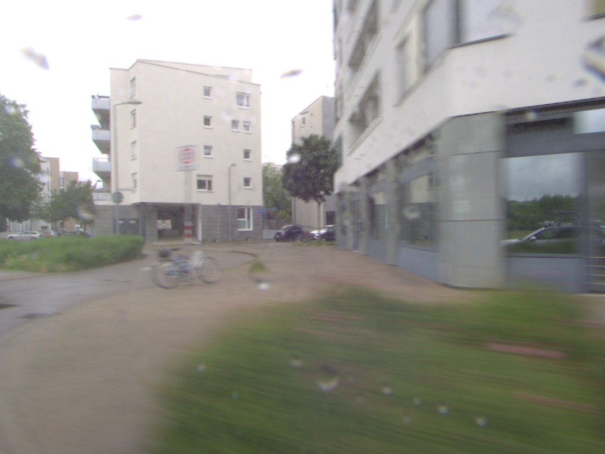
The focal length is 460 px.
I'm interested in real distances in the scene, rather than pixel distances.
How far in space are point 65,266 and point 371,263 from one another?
10685 mm

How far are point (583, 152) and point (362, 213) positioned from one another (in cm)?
1203

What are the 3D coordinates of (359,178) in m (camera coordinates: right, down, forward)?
(2.56, -2.08, 20.71)

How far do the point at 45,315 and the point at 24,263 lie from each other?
1053cm

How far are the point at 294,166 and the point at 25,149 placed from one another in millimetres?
32663

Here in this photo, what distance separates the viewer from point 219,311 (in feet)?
25.4

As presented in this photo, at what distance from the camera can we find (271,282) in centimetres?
1133

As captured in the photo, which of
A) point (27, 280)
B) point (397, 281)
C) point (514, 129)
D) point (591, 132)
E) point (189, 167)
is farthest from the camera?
point (27, 280)

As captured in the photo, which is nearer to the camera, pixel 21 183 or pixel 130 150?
pixel 130 150

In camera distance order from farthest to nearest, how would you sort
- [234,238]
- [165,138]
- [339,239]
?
1. [234,238]
2. [165,138]
3. [339,239]

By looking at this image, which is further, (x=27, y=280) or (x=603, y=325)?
(x=27, y=280)

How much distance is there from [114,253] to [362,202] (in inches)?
418

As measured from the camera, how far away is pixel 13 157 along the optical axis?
4919cm

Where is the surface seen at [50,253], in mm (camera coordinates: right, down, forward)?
(-8912, 914, 16330)

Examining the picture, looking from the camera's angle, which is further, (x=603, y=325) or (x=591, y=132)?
(x=591, y=132)

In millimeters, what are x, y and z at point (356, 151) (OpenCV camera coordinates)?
(2498, -3315, 21207)

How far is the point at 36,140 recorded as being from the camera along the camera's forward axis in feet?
161

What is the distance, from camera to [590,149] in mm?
8113

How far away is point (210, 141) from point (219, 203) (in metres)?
6.83

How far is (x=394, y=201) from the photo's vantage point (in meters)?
14.3

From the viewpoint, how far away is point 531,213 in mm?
8625

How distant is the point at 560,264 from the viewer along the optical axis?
8.33 m

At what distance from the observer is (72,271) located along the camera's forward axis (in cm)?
1604
